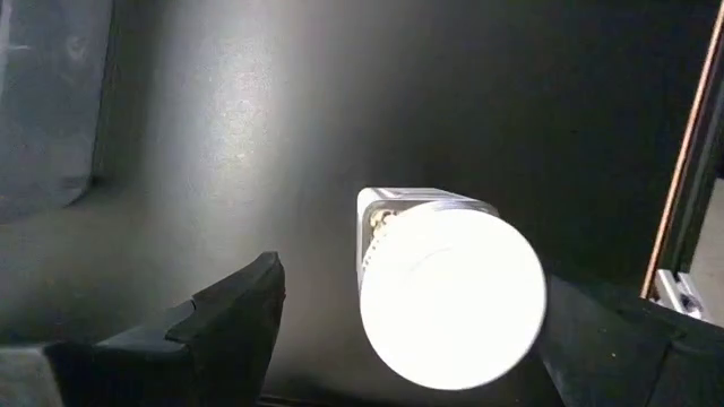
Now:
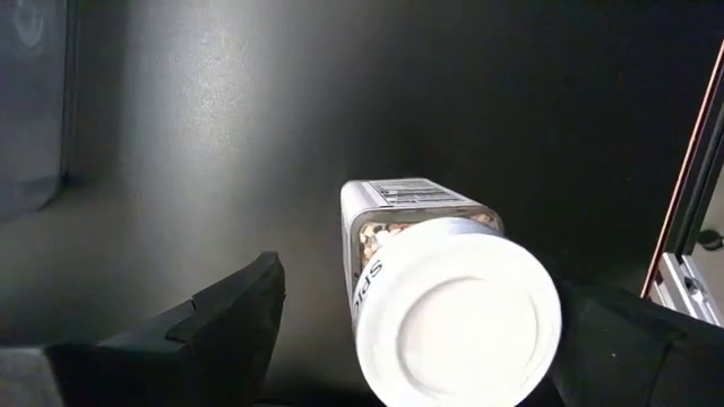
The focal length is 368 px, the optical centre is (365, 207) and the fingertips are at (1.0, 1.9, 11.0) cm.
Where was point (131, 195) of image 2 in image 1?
[152, 195]
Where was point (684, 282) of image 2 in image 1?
[681, 299]
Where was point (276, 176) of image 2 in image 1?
[295, 182]
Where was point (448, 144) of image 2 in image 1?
[459, 152]
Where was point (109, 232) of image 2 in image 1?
[128, 229]
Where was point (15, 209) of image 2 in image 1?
[48, 204]
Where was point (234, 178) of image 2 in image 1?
[254, 181]
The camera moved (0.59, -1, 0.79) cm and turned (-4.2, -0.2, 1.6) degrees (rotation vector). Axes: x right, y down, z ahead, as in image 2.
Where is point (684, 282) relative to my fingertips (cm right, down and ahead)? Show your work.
Same point in image 1: (681, 299)
Lens distortion: small
With the camera's turn undone = (681, 299) rotated by (4.2, 0.2, -1.6) degrees = (681, 262)
Parallax in y = 262 - 282 = -20 px
Pixels from centre = 262 - 207 = 55 px
Depth = (focal length * move down - pixels from centre * move ahead) / parallax = (368 * (-1) - 55 * 0.79) / (-20) = (-368 - 43.45) / (-20) = -411.45 / (-20) = 20.6 cm
Right of the camera ≈ 18.2 cm
Down from the camera ≈ 4.3 cm
From the fingertips = (right, down, depth) - fingertips = (18.2, 4.3, 20.6) - (1.0, 1.9, 11.0) = (17.2, 2.4, 9.6) cm
If I closed now, would that point be between the fingertips? no
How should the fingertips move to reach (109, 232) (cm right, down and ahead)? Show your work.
Same point in image 1: (128, 229)
Lens distortion: small
With the camera's turn undone = (128, 229) rotated by (4.2, 0.2, -1.6) degrees = (131, 209)
Parallax in y = 209 - 232 = -23 px
Pixels from centre = 209 - 207 = 2 px
Depth = (focal length * move down - pixels from centre * move ahead) / parallax = (368 * (-1) - 2 * 0.79) / (-23) = (-368 - 1.58) / (-23) = -369.58 / (-23) = 16.1 cm
Right of the camera ≈ -11.4 cm
Down from the camera ≈ 1.1 cm
From the fingertips = (right, down, depth) - fingertips = (-11.4, 1.1, 16.1) - (1.0, 1.9, 11.0) = (-12.4, -0.8, 5.1) cm
If I closed now, would that point be between the fingertips? no
